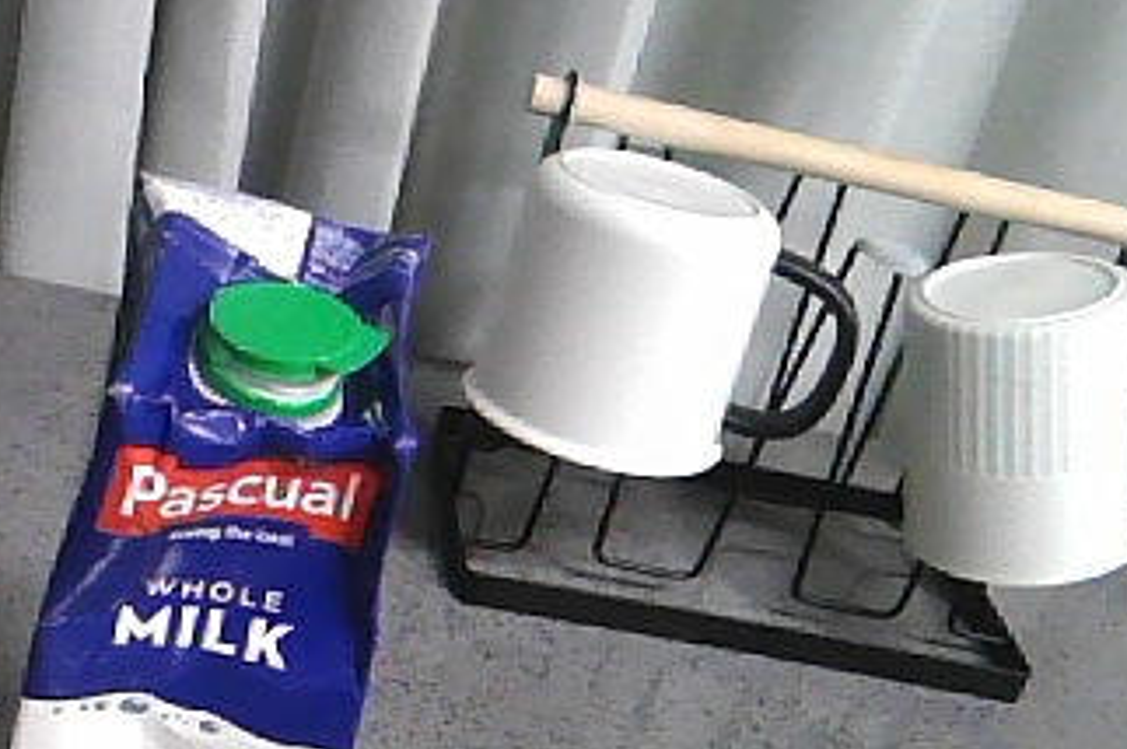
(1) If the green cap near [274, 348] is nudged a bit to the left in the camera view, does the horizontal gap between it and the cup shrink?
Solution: no
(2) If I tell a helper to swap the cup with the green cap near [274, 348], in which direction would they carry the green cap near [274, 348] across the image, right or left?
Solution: right
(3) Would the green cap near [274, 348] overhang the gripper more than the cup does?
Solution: no
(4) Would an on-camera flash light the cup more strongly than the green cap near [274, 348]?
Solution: no
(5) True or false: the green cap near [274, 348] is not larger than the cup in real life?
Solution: true
